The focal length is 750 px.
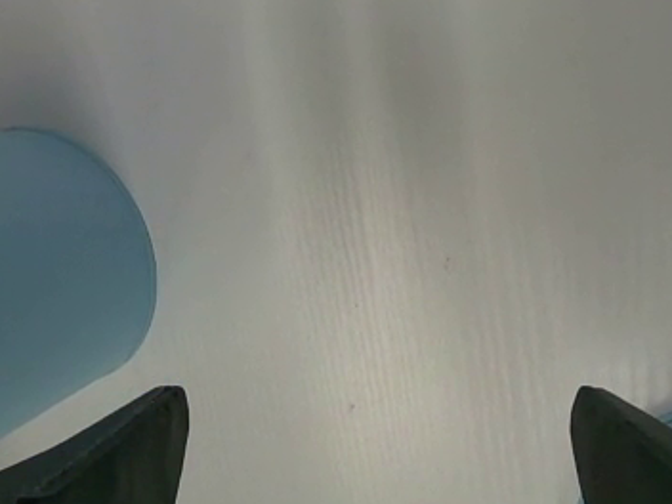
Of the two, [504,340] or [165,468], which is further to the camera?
[504,340]

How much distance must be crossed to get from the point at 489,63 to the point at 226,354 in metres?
0.14

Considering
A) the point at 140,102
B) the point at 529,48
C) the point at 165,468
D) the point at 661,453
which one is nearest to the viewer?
the point at 661,453

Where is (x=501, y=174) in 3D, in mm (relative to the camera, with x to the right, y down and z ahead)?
(52, -24, 236)

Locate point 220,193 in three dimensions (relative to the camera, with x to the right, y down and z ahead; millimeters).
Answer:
(-41, -20, 272)

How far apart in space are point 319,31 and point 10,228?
11.3 cm

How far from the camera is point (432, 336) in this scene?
256mm

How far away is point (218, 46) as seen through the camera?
26.0 centimetres

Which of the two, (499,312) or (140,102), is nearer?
(499,312)

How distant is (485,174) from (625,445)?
136 millimetres

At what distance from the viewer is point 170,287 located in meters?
0.29

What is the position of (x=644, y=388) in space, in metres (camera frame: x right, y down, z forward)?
(0.100, 0.044, 0.234)

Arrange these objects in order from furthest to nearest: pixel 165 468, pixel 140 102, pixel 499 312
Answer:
pixel 140 102
pixel 499 312
pixel 165 468

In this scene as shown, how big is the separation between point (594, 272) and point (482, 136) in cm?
5.6

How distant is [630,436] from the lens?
11.0 centimetres

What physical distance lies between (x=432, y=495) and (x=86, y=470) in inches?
7.56

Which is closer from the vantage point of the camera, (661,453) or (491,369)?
(661,453)

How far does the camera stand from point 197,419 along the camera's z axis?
0.30 m

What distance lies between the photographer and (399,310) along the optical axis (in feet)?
0.85

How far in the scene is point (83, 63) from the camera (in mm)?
280

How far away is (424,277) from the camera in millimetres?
252

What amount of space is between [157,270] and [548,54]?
0.528 ft

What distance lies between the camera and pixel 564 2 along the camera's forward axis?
0.22 metres
